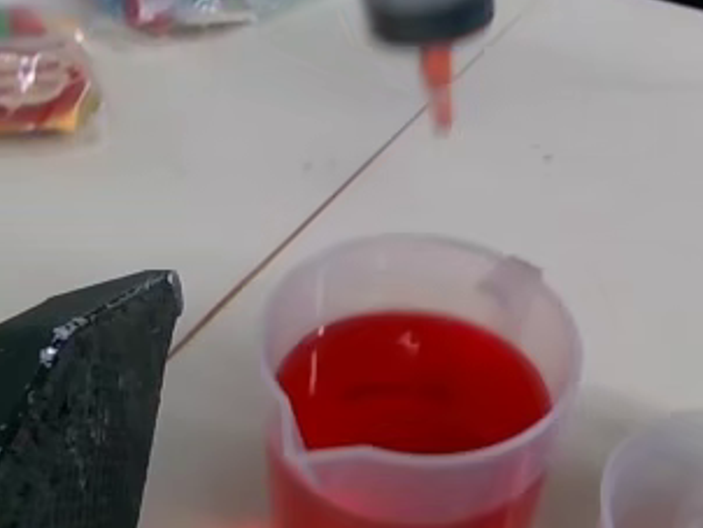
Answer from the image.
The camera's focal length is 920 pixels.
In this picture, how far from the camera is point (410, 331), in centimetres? 29
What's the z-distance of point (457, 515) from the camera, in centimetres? 24
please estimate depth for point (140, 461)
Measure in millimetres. 91
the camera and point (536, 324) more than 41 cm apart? No
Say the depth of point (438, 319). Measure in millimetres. 290
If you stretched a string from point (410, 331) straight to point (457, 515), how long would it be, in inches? 3
